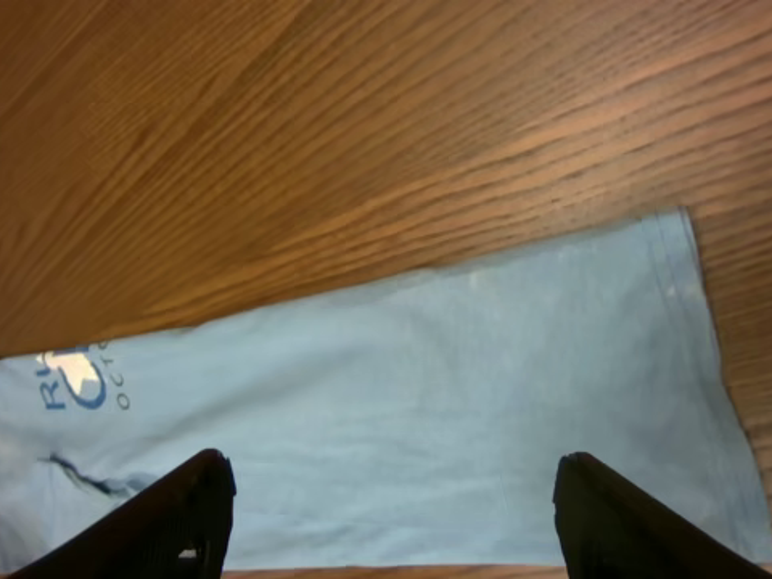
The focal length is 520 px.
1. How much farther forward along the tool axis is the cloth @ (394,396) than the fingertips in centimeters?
18.2 cm
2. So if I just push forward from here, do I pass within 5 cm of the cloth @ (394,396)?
no
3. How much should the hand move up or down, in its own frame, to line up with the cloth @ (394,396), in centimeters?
down by 11.5 cm
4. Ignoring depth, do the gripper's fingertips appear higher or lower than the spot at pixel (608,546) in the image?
higher
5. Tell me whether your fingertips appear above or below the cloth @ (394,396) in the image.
below
